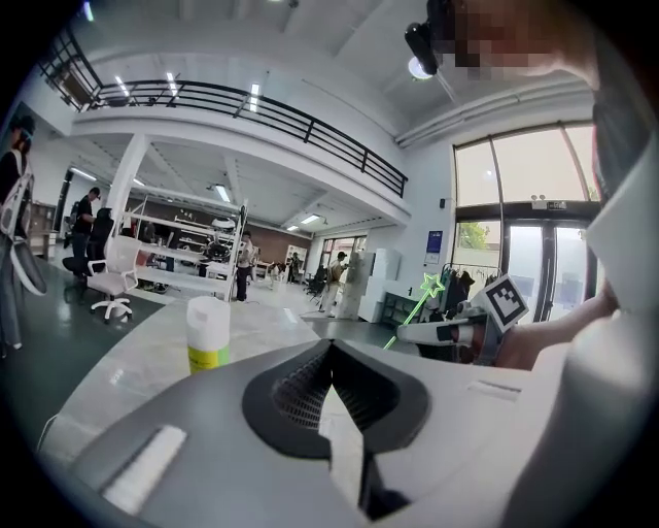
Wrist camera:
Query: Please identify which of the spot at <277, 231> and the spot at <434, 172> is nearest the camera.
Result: The spot at <434, 172> is in front.
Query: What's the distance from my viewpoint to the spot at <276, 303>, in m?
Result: Roughly 3.89 m.
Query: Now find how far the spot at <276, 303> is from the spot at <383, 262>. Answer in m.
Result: Estimated: 2.86 m.
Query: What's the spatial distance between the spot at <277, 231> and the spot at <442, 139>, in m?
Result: 5.90 m or so.
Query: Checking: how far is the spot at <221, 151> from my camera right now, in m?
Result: Somewhere near 1.72 m.
